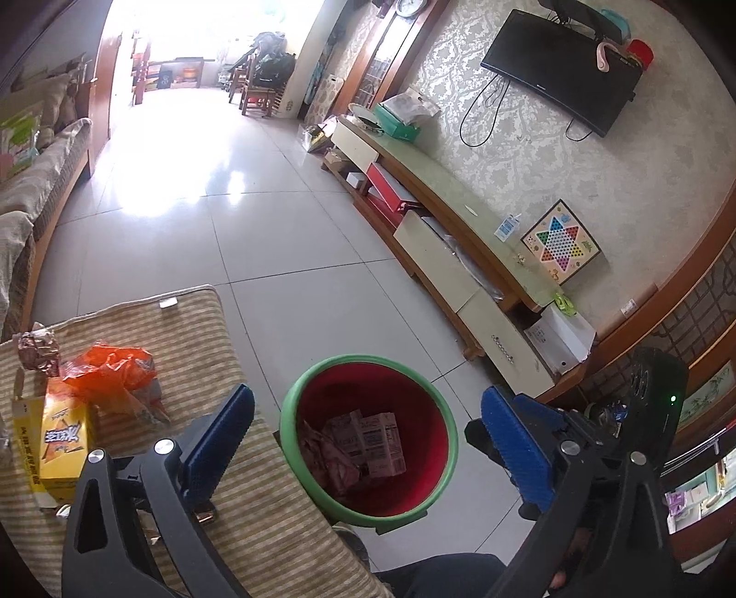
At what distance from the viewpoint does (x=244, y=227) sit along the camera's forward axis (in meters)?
1.09

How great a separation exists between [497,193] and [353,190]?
783 millimetres

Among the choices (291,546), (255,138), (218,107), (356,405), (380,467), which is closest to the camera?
(291,546)

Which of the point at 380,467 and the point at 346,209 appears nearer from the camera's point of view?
the point at 380,467

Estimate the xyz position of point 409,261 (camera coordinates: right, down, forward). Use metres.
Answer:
(0.188, -0.222, 1.277)

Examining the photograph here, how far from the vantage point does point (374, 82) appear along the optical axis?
156.7 cm

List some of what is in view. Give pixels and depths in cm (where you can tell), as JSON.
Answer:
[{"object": "striped table", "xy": [258, 520], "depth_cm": 19.8}, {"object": "orange bag", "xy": [111, 373]}, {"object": "bin", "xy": [295, 442], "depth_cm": 27.1}, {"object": "foil wad", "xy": [37, 352]}, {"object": "yellow box", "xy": [62, 442]}]

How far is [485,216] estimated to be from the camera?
1.14 metres

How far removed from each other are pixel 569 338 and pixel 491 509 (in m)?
0.66

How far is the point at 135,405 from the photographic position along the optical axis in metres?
0.18

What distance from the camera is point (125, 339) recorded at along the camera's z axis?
0.24 metres

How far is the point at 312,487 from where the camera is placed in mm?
247

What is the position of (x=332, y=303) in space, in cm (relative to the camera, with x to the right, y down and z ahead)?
(-13.0, -2.4, 102.6)

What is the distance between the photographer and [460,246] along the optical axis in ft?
3.62

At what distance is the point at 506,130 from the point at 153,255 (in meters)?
1.67

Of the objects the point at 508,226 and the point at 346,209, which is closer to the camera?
the point at 508,226

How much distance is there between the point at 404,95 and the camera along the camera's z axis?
1433 mm

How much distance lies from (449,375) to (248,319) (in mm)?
747
